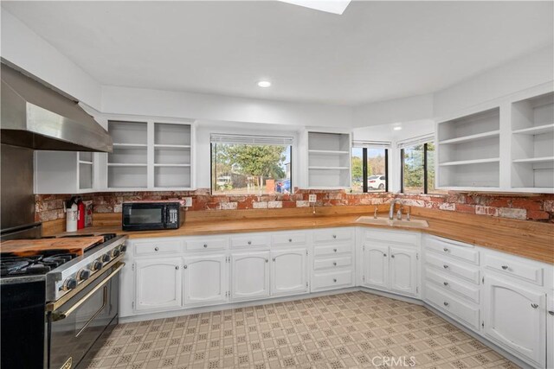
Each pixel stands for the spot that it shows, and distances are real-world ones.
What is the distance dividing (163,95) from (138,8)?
1.37 metres

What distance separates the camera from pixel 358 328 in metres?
2.28

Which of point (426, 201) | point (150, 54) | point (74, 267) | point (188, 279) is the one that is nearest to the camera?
point (74, 267)

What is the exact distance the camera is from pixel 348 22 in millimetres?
1571

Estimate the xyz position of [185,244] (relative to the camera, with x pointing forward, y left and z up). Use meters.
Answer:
(2.49, 0.94, -0.62)

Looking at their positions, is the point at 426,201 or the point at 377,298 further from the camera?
the point at 426,201

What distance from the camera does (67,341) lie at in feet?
4.94

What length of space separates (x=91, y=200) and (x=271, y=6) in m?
2.79

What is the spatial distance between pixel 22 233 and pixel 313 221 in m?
2.81

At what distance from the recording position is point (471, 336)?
7.11ft

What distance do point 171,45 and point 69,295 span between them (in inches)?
73.2

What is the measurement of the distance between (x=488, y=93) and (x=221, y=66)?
8.32 feet

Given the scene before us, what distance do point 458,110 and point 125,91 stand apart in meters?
3.61

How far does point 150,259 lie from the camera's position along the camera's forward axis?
2412 mm

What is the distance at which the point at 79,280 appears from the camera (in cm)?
156

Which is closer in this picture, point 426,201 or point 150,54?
point 150,54

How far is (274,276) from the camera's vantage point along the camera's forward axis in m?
2.74

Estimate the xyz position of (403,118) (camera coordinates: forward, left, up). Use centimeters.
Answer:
(302, -159, 83)

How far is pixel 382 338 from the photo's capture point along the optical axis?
2.14 meters

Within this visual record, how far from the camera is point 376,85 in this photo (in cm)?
263

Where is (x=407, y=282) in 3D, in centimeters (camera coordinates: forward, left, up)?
(273, -148, -111)

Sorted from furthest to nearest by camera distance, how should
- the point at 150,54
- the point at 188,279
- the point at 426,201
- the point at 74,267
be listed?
the point at 426,201 → the point at 188,279 → the point at 150,54 → the point at 74,267

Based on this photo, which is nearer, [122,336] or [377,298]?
[122,336]
